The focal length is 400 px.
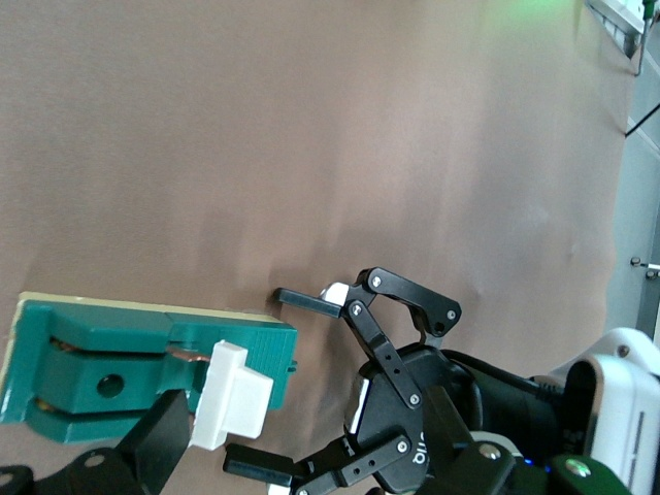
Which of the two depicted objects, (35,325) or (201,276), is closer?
(35,325)

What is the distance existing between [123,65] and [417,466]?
0.23 metres

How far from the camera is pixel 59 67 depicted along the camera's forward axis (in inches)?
6.30

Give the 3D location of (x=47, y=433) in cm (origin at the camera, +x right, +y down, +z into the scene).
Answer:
(-9.7, 6.3, 13.5)

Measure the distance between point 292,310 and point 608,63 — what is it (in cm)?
53.3

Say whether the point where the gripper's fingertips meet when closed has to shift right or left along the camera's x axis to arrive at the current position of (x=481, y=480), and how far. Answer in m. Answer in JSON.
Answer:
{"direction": "right", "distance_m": 0.045}

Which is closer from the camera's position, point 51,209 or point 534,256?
point 51,209

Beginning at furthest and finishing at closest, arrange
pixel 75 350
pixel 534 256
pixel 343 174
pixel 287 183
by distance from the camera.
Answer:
pixel 534 256
pixel 343 174
pixel 287 183
pixel 75 350

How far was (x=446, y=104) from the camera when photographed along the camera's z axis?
12.34 inches

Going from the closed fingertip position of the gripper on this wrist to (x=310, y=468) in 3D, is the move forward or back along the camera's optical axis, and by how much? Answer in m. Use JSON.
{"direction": "forward", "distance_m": 0.039}

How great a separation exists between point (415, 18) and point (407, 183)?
117 mm

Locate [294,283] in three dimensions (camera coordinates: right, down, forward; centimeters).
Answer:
(-2.3, 2.0, 24.1)

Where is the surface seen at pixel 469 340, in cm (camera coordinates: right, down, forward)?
(12.6, 8.4, 36.7)

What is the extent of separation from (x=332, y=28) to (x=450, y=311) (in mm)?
181

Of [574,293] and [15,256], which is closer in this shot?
[15,256]

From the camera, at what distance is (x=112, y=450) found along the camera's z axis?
0.11m

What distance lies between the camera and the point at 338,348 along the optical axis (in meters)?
0.27

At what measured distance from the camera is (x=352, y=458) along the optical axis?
0.19m

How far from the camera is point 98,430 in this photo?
0.457 feet

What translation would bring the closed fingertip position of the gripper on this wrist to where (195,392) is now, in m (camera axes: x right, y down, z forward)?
(-0.048, 0.001, 0.006)

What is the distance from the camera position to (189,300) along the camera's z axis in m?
0.20

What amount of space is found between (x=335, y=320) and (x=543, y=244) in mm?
296

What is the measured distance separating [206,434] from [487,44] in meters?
0.36

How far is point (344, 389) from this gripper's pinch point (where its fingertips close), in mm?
119

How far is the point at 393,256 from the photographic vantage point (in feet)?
0.96

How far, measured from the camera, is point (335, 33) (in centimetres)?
24.2

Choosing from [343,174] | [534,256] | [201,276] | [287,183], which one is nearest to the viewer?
[201,276]
